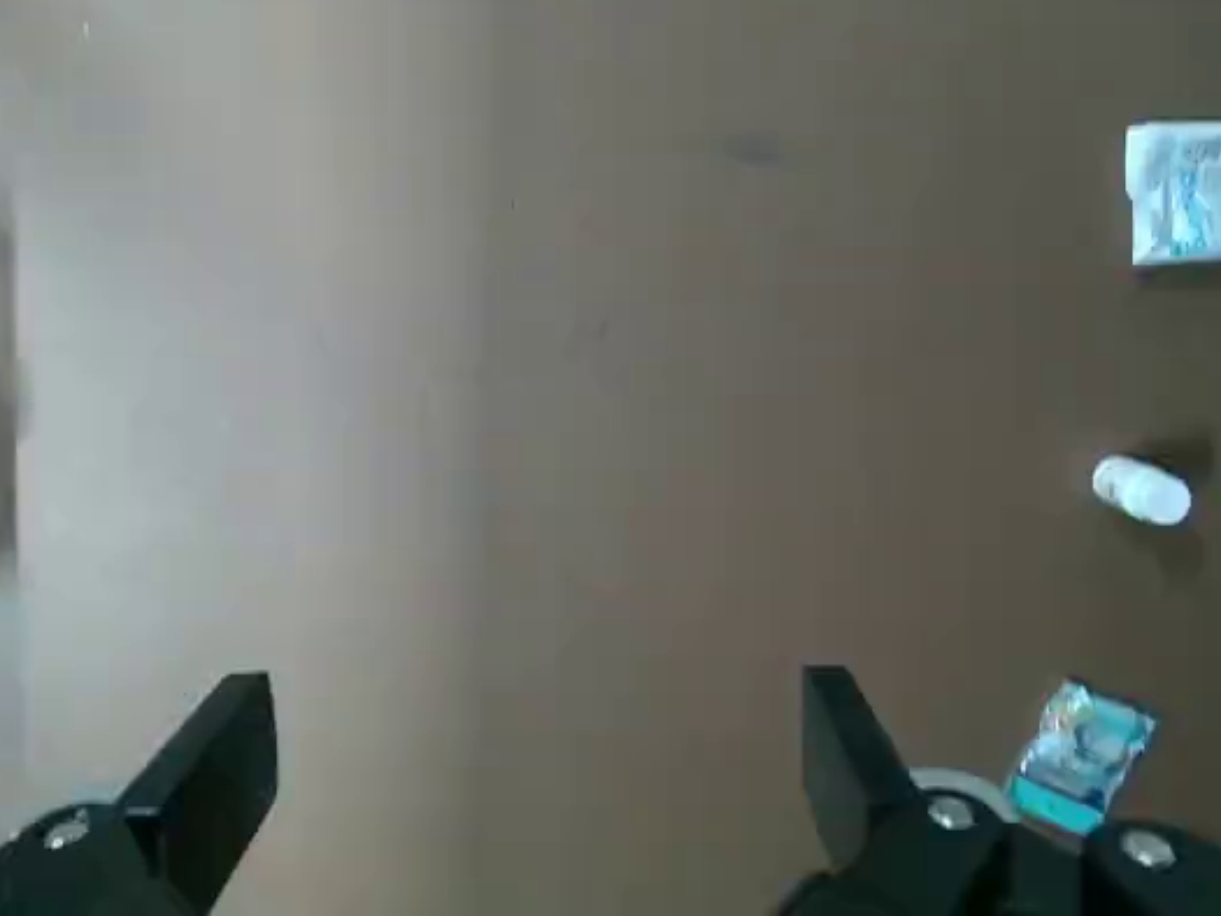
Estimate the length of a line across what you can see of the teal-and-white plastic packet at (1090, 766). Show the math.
Actual size ≈ 7.6 cm
Edge pixels: (1031, 737), (1125, 783)
Apparent size = √((1125 − 1031)² + (783 − 737)²) = 105 px
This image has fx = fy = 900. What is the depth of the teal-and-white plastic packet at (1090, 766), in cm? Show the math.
Depth = focal length × actual size / apparent size = 900 × 7.6 / 105 = 65.1 cm
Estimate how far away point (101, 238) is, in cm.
59.9
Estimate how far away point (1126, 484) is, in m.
0.57
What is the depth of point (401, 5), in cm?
57.9
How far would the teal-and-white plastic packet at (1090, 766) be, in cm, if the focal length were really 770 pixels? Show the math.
Depth = focal length × actual size / apparent size = 770 × 7.6 / 105 = 55.7 cm
